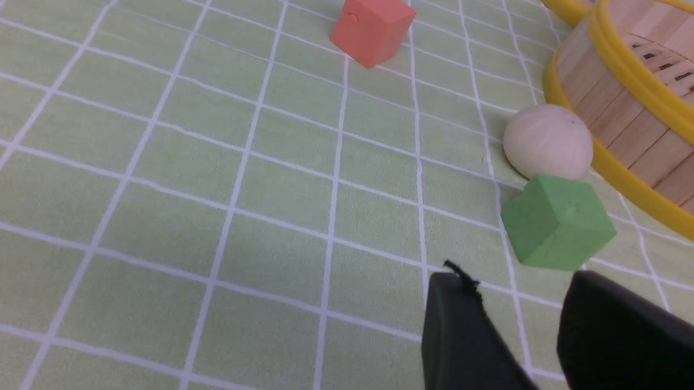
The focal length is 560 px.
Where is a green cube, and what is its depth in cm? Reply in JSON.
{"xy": [557, 222], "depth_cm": 26.9}
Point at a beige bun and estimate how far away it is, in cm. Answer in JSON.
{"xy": [548, 141], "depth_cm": 32.0}
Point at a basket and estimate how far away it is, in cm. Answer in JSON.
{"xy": [625, 122], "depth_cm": 35.3}
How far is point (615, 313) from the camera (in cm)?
9.9
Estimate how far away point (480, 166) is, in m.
0.334
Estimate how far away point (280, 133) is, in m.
0.298
